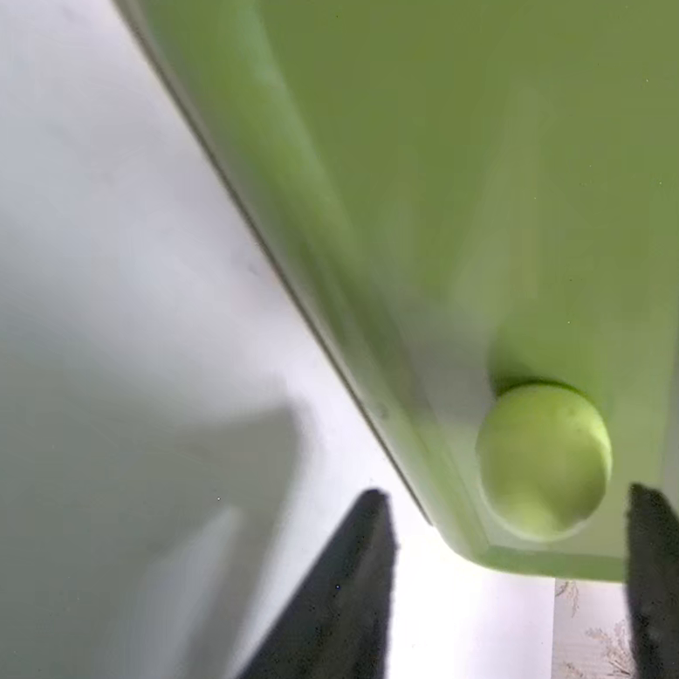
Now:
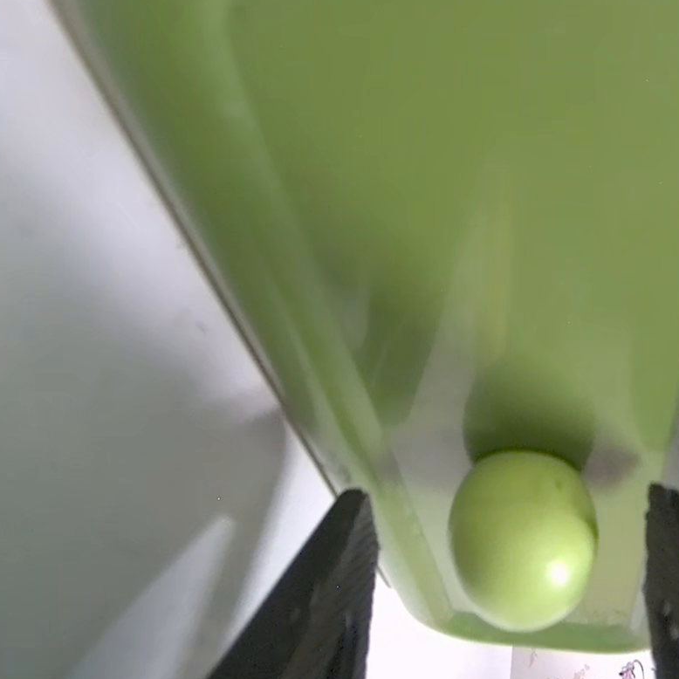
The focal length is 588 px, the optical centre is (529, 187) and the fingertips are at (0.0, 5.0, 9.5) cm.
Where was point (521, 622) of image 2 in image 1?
[550, 534]
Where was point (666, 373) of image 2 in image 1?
[659, 306]
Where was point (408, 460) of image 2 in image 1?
[438, 399]
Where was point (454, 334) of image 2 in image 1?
[473, 277]
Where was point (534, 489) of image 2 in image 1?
[551, 417]
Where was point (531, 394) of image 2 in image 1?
[536, 332]
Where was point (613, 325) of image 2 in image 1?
[612, 264]
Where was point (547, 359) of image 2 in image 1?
[556, 299]
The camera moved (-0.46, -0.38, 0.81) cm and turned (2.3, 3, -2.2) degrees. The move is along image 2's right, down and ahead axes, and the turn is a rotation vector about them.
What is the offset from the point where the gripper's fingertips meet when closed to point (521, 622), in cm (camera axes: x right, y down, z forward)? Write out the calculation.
In image 1: (550, 534)
Lens distortion: small
With the camera's turn undone = (550, 534) rotated by (-2.3, -3, 2.2) degrees = (505, 567)
Parallax in y = 567 - 622 = -55 px
Pixels from centre = 567 - 187 = 380 px
Depth = (focal length * move down - pixels from centre * move ahead) / parallax = (588 * (-0.38) - 380 * 0.81) / (-55) = (-223.44 - 307.8) / (-55) = -531.24 / (-55) = 9.7 cm
Right of the camera: about -0.1 cm
Down from the camera: about 6.7 cm
Offset = (right, down, depth) - fingertips = (-0.1, 6.7, 9.7) - (0.0, 5.0, 9.5) = (-0.1, 1.7, 0.2) cm
Between the fingers? maybe
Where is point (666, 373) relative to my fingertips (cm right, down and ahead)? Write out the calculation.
In image 1: (659, 306)
Lens distortion: small
With the camera's turn undone = (659, 306) rotated by (-2.3, -3, 2.2) degrees = (623, 334)
Parallax in x = 623 - 666 = -43 px
Pixels from centre = 623 - 529 = 94 px
Depth = (focal length * move right - pixels from centre * move ahead) / parallax = (588 * (-0.46) - 94 * 0.81) / (-43) = (-270.48 - 76.14) / (-43) = -346.62 / (-43) = 8.1 cm
Right of the camera = (x - centre x) * depth / focal length = (666 - 529) * 8.1 / 588 = 1.9 cm
Down from the camera = (y - centre y) * depth / focal length = (373 - 187) * 8.1 / 588 = 2.6 cm
Offset = (right, down, depth) - fingertips = (1.9, 2.6, 8.1) - (0.0, 5.0, 9.5) = (1.9, -2.4, -1.4) cm
Between the fingers? no
